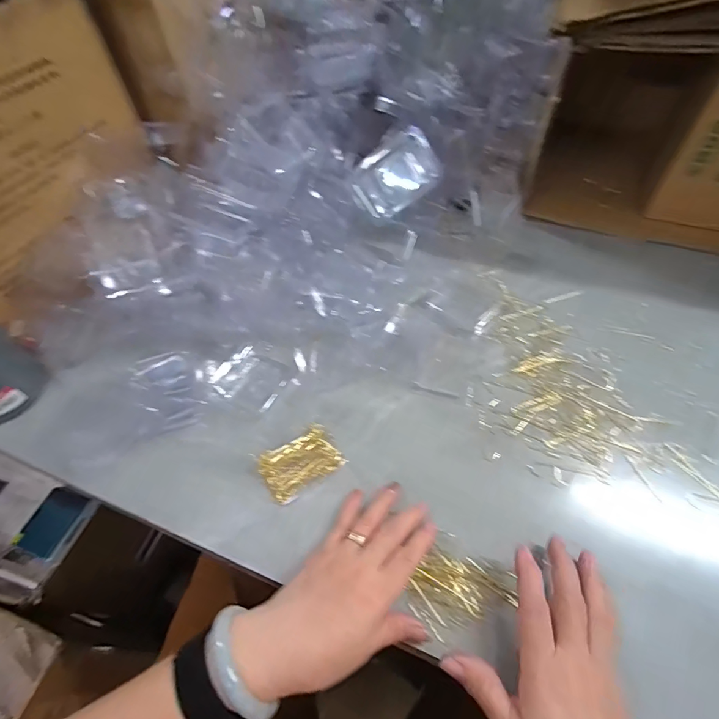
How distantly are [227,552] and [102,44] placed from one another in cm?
54.4

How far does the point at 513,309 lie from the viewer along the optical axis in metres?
0.493

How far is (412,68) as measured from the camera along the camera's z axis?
1.827ft

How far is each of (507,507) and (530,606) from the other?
0.284 feet

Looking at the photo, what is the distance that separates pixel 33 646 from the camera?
81.6cm

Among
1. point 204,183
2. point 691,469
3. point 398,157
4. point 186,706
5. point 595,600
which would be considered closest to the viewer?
point 186,706

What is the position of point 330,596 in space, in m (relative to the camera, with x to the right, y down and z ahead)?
(-0.020, 0.164, 0.283)

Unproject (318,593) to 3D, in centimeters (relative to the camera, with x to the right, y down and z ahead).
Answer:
(-2.8, 16.3, 28.5)

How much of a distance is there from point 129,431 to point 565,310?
1.638 feet

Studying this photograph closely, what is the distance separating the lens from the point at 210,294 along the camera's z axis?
1.566ft

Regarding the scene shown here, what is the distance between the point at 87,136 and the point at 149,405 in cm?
32.3

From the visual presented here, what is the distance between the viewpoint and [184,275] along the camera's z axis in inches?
18.54

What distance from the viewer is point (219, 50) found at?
46.2cm

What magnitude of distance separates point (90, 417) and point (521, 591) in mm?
417

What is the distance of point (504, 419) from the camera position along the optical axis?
41.0cm

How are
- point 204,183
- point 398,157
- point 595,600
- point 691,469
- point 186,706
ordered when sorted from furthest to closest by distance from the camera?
point 398,157 → point 204,183 → point 691,469 → point 595,600 → point 186,706

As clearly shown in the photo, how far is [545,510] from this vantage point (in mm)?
359

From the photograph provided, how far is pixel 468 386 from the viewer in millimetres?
433

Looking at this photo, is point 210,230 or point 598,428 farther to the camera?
point 210,230

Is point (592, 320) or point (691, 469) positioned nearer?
point (691, 469)

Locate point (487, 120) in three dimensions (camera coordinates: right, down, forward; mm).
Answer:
(181, -337, 577)

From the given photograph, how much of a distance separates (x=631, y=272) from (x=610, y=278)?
0.102 feet

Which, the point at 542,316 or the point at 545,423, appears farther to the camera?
the point at 542,316
